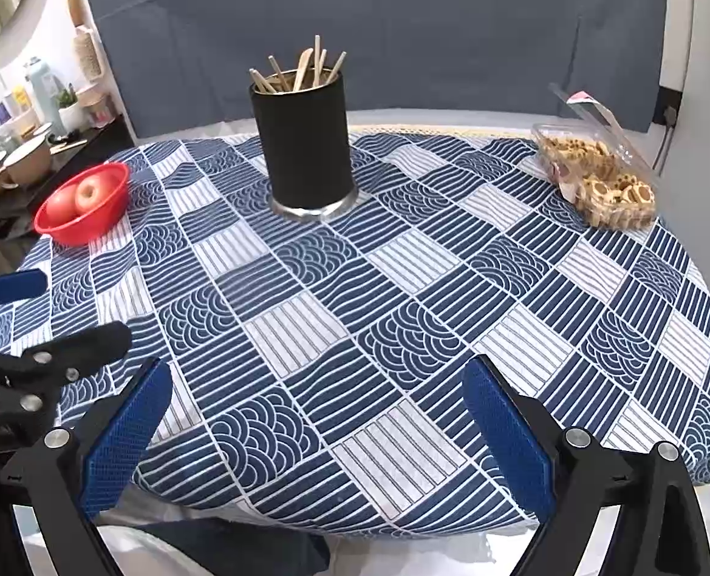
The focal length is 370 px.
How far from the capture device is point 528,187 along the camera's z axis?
1.551 ft

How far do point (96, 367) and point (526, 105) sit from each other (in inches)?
29.86

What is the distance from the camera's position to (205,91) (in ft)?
2.070

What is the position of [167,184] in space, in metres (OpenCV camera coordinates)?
(-0.292, -0.160, 0.520)

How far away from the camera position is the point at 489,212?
0.435 meters

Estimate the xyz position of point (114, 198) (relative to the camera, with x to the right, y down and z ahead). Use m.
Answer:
(-0.337, -0.122, 0.437)

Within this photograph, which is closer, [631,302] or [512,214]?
[631,302]

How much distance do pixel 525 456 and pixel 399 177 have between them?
1.511 ft

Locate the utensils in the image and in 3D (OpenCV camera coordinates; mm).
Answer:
(302, 72), at (-59, -258, 394)

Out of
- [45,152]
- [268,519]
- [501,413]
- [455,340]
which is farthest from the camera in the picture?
[45,152]

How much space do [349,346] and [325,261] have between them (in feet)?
0.362

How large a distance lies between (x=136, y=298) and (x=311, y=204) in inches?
9.28

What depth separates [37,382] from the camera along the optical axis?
0.092 meters

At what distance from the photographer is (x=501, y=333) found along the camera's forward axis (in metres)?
0.325

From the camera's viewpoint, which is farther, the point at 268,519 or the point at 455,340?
the point at 455,340

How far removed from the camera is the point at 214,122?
27.03 inches

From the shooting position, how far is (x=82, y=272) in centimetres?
40.8

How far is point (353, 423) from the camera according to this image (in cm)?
28.0
